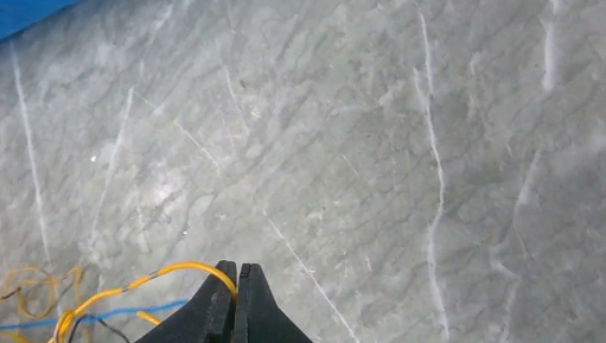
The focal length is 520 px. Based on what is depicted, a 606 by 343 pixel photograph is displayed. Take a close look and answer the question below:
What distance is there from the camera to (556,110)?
0.664 ft

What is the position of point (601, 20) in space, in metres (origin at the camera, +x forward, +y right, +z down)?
(0.198, 0.107, -0.054)

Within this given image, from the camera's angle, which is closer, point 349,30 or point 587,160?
point 587,160

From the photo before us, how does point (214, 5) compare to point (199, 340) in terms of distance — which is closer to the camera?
point (199, 340)

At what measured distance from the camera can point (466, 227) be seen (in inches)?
8.35

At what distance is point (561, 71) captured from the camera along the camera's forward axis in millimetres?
202

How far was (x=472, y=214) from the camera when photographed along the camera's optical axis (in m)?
0.211

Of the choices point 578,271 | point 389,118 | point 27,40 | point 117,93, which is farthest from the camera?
point 27,40

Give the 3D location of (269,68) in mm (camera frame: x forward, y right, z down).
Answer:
(245, -16, -48)

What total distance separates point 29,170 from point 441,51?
0.798 feet

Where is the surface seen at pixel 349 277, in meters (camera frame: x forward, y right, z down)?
(0.229, 0.020, 0.047)

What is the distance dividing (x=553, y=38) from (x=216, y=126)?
148mm

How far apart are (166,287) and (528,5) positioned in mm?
208

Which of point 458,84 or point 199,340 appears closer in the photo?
point 199,340

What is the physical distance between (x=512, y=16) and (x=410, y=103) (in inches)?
1.93

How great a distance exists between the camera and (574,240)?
0.199 metres

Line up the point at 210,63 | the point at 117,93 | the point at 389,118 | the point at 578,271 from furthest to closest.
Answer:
1. the point at 117,93
2. the point at 210,63
3. the point at 389,118
4. the point at 578,271

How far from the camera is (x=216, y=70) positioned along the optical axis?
255mm

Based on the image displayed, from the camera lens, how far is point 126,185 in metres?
0.274

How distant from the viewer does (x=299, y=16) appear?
24.0 centimetres

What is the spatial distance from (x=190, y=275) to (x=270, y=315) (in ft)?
0.556

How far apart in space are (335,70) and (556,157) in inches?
3.76

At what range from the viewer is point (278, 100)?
243mm
